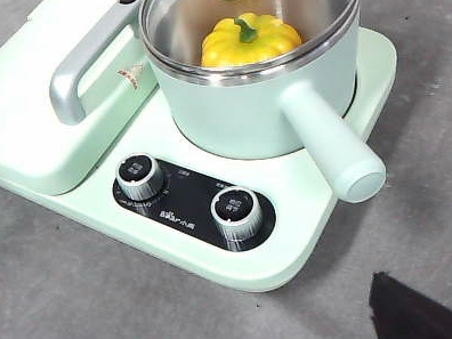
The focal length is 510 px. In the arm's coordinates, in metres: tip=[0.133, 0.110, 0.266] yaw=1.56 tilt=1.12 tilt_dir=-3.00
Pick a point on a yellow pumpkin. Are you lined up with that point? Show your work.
Yellow pumpkin: at (249, 39)
Going straight down, the gripper lands: below the picture
Offset right in the picture ≈ 0.015 m
Offset up in the picture ≈ 0.275 m
Picture right, in the arm's axes = (cos(yaw), sin(yaw)) = (cos(1.56), sin(1.56)) = (0.011, 1.000)
Picture up, in the arm's axes = (-sin(yaw), cos(yaw)) = (-1.000, 0.011)
Move = offset right × picture right + offset up × picture up = 0.015 × (0.011, 1.000) + 0.275 × (-1.000, 0.011) = (-0.275, 0.018) m
Goal = tip + move = (0.133, 0.110) + (-0.275, 0.018) = (-0.142, 0.128) m
Length of the move = √((-0.275)² + 0.018²) = 0.276 m
Lined up (within 0.02 m)? 0.276 ≥ 0.02, so no
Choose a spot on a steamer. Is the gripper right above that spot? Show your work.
Steamer: at (256, 91)
Going straight down, the gripper lands: below the picture
Offset right in the picture ≈ 0.016 m
Offset up in the picture ≈ 0.196 m
Picture right, in the arm's axes = (cos(yaw), sin(yaw)) = (cos(1.56), sin(1.56)) = (0.011, 1.000)
Picture up, in the arm's axes = (-sin(yaw), cos(yaw)) = (-1.000, 0.011)
Move = offset right × picture right + offset up × picture up = 0.016 × (0.011, 1.000) + 0.196 × (-1.000, 0.011) = (-0.196, 0.018) m
Goal = tip + move = (0.133, 0.110) + (-0.196, 0.018) = (-0.063, 0.128) m
Length of the move = √((-0.196)² + 0.018²) = 0.197 m
Lined up (within 0.02 m)? 0.197 ≥ 0.02, so no
